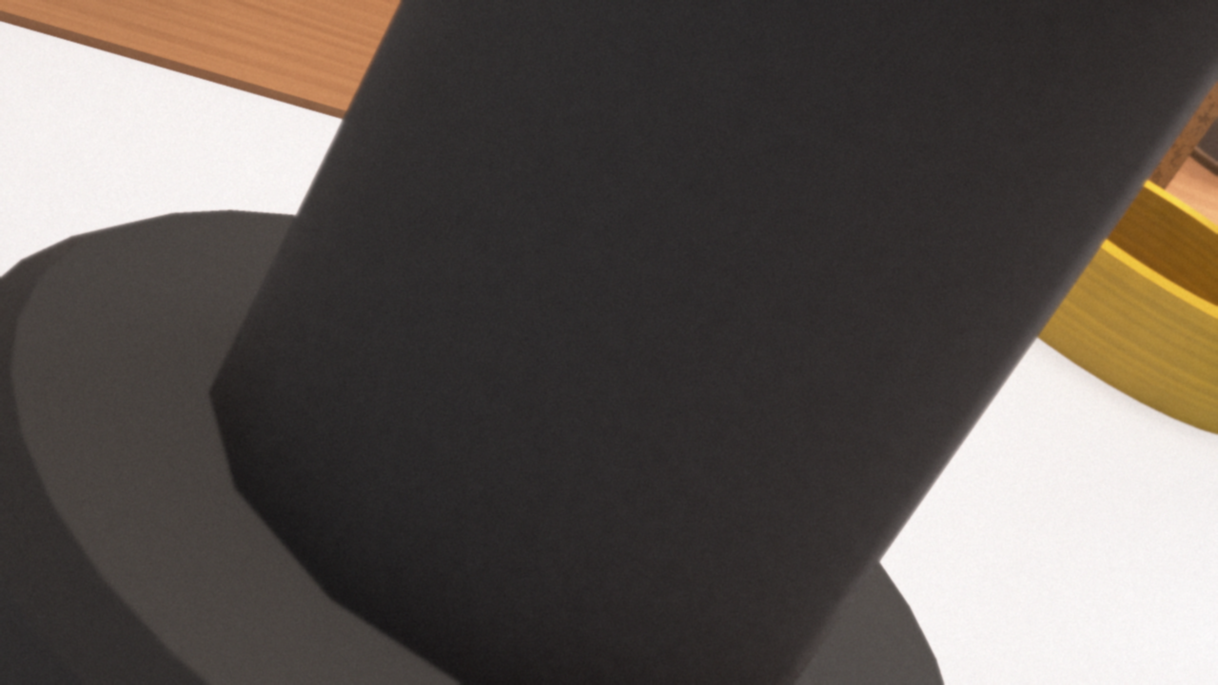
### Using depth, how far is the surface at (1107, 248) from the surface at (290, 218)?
Around 24.4 centimetres, point to point.

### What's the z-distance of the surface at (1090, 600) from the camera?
The camera is 30.5 centimetres from the surface at (1090, 600).

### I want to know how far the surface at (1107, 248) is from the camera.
Looks like 39.6 centimetres.

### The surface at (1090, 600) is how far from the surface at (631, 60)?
approx 20.6 centimetres

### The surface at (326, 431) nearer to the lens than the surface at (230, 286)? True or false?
true

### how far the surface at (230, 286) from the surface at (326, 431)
About 3.8 centimetres apart.

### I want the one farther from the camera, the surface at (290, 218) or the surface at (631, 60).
The farther one is the surface at (290, 218).

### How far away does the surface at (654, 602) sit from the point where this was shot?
14.0 centimetres.

